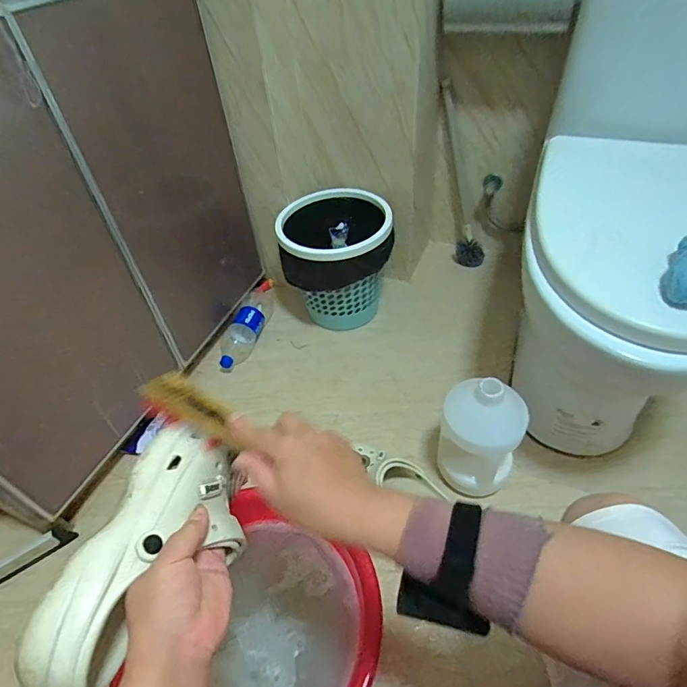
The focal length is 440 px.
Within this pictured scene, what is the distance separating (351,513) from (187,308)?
0.88 meters

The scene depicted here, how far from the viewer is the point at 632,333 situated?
0.54 meters

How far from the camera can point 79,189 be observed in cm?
70.4

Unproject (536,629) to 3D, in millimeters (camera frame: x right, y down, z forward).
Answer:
(124, 184, 285)

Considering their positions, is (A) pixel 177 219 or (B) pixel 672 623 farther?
(A) pixel 177 219

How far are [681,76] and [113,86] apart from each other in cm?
115.8

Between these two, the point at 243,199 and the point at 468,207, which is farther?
the point at 468,207

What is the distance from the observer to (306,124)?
3.430 ft

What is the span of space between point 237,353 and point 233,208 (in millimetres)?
349

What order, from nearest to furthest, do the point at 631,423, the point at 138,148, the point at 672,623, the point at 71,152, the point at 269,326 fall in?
the point at 672,623 < the point at 71,152 < the point at 631,423 < the point at 138,148 < the point at 269,326

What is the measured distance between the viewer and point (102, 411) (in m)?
0.86

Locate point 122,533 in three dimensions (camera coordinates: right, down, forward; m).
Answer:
(-0.179, 0.154, 0.359)

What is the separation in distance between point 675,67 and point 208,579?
126.0 centimetres

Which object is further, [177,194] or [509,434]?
[177,194]

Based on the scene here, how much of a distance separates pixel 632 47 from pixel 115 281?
4.112 feet

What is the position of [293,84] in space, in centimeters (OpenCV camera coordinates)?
(-11.2, -57.9, 99.2)

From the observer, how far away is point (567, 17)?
2.609 feet

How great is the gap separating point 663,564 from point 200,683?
0.31 metres

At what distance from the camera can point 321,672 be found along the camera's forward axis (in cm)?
61.2

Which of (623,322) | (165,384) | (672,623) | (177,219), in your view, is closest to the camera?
(672,623)

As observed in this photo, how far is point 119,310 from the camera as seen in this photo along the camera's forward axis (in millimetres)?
841

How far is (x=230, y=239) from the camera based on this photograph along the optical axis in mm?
1086

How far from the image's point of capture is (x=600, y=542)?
295 millimetres
